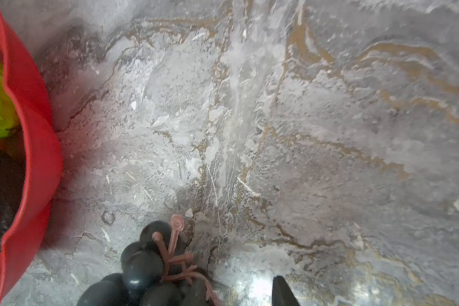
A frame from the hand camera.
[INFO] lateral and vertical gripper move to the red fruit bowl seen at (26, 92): Left by 137 millimeters and up by 71 millimeters.
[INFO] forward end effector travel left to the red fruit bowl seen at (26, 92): 83 millimeters.
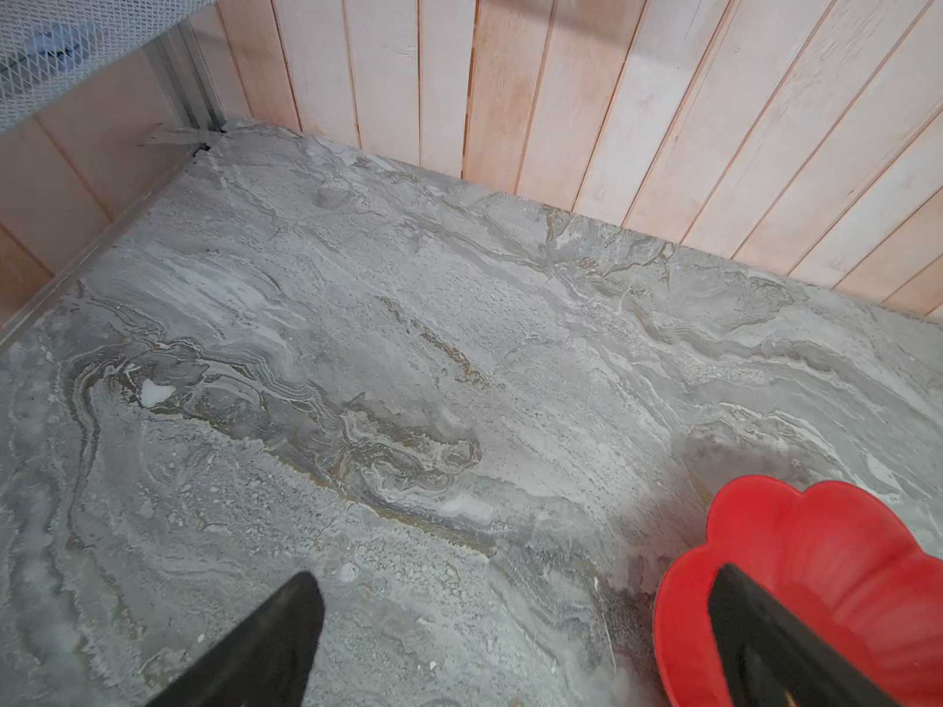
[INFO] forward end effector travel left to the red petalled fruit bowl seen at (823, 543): 138 millimeters.
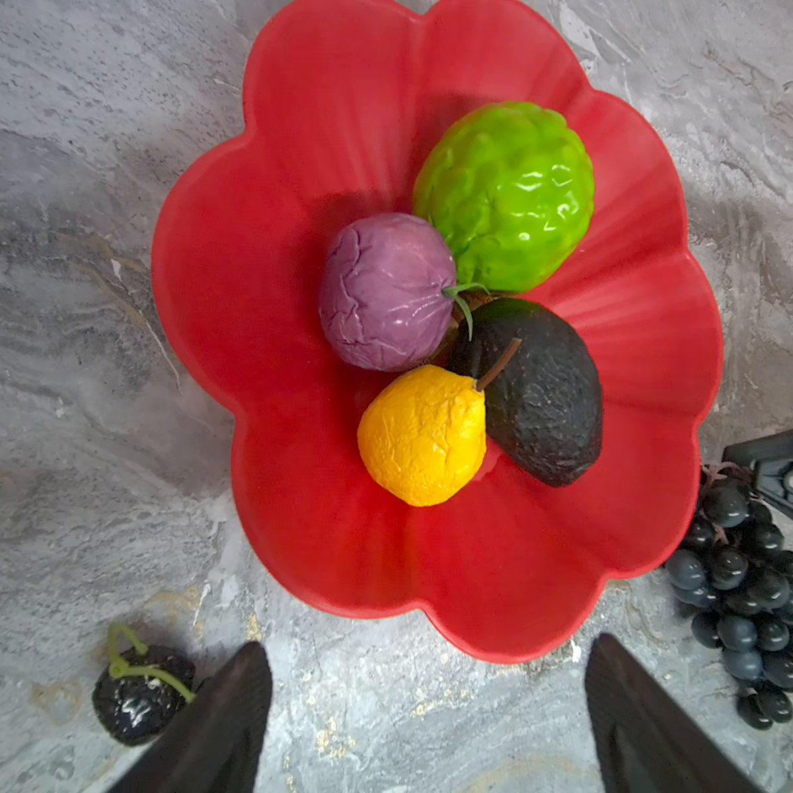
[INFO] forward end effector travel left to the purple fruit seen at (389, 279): 99 millimeters.
